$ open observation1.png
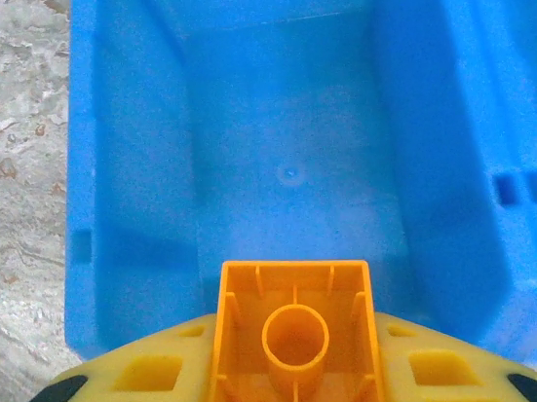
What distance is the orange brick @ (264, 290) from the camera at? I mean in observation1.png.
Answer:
9.4 centimetres, roughly.
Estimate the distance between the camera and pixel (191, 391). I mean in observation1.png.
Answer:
Looks like 6.6 centimetres.
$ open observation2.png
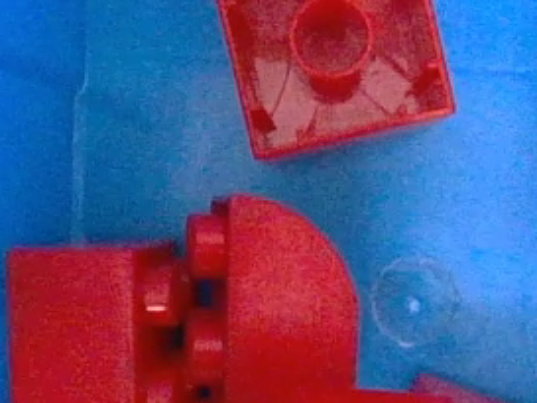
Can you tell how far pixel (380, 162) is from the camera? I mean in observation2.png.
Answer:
About 13.9 centimetres from the camera.
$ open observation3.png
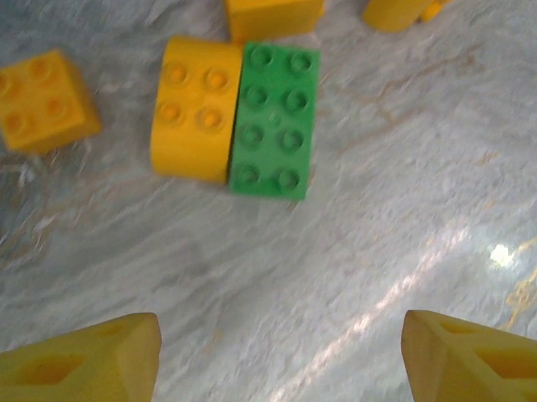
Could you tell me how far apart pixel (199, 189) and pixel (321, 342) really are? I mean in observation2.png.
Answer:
~4.4 centimetres
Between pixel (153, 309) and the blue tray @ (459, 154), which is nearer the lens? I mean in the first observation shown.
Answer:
Going with the blue tray @ (459, 154).
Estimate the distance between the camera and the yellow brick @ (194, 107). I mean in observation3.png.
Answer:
Somewhere near 14.7 centimetres.
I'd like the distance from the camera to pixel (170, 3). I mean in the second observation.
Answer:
It's roughly 14.2 centimetres from the lens.
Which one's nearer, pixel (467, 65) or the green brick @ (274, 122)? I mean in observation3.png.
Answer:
The closer one is the green brick @ (274, 122).
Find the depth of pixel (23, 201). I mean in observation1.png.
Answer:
That's 26.1 centimetres.
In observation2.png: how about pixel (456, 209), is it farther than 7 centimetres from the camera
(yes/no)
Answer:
yes
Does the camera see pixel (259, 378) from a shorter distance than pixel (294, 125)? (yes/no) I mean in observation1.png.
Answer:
yes
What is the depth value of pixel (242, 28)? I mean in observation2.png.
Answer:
Roughly 12.8 centimetres.
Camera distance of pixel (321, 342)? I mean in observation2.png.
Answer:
11.0 centimetres from the camera.
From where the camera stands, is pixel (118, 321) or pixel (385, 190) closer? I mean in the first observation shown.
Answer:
Pixel (118, 321) is in front.
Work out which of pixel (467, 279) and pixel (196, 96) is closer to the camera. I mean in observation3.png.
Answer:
The nearer one is pixel (196, 96).
